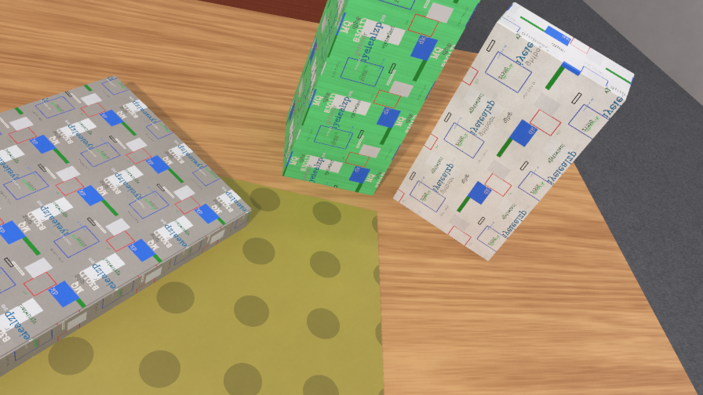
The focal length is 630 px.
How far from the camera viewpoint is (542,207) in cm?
56.7

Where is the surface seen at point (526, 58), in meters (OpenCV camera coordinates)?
(0.109, -0.087, 0.391)

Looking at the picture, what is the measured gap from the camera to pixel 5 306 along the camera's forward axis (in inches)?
12.87

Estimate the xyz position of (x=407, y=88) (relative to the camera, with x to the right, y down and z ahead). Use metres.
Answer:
(0.038, -0.073, 0.422)

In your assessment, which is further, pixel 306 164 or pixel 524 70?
pixel 306 164

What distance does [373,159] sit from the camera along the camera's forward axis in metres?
0.472

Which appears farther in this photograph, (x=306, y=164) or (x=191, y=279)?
(x=306, y=164)

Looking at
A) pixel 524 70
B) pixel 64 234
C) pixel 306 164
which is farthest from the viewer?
pixel 306 164

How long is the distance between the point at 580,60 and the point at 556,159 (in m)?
0.067

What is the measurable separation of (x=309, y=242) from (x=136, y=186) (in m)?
0.124

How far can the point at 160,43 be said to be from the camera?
53.8 cm

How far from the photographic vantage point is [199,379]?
1.169 feet

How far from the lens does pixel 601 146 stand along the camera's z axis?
2.392 meters

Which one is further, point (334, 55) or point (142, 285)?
point (334, 55)

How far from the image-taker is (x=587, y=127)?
1.305 feet

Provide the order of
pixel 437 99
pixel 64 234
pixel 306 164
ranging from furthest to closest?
pixel 437 99 > pixel 306 164 > pixel 64 234

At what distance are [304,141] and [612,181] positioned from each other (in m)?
2.056

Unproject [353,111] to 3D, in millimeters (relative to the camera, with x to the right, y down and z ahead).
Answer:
(1, -60, 436)

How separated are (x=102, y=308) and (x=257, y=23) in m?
0.344

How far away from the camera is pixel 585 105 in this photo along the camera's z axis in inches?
15.36

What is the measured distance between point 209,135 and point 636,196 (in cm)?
210.4

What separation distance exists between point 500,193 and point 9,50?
38.5 cm

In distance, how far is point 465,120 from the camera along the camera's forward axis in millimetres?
436
